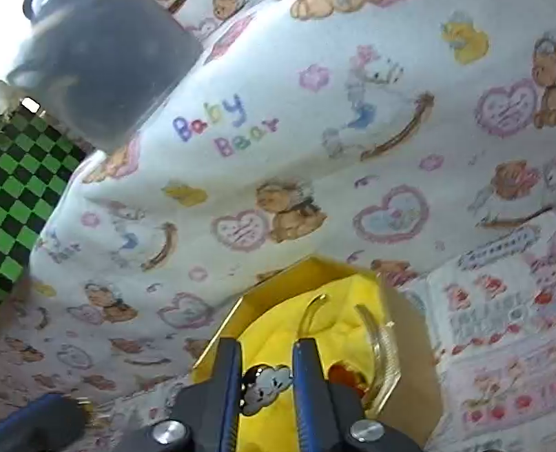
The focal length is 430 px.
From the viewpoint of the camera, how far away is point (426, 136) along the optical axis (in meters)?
0.155

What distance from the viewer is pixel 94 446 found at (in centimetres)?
30.6

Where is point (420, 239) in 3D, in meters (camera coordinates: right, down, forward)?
(0.069, 0.006, 0.195)

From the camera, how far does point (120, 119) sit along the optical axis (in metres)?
0.179

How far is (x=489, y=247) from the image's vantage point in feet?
0.615

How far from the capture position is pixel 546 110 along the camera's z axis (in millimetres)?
141

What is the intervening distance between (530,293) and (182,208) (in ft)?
0.526

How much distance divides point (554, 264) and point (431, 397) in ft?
0.266

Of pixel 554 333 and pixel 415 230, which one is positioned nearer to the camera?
pixel 554 333

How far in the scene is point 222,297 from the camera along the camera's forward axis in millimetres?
229

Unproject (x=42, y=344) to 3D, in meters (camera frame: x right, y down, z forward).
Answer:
(-0.186, 0.092, 0.287)

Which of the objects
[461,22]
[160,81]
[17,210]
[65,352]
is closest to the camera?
[461,22]

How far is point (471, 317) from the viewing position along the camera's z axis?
0.168 metres

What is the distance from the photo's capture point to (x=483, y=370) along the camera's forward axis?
147 mm

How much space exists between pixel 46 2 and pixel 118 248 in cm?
12.8

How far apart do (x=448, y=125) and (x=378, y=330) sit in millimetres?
83

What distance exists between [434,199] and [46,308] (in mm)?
246

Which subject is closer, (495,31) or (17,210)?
(495,31)

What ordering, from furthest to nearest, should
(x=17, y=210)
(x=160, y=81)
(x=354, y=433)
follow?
1. (x=17, y=210)
2. (x=160, y=81)
3. (x=354, y=433)

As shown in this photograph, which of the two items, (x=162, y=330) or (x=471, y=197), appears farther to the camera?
(x=162, y=330)

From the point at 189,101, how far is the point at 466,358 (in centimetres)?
15.1

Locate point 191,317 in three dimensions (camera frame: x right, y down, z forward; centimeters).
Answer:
(-5.1, 5.4, 24.1)

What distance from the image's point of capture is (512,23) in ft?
0.398
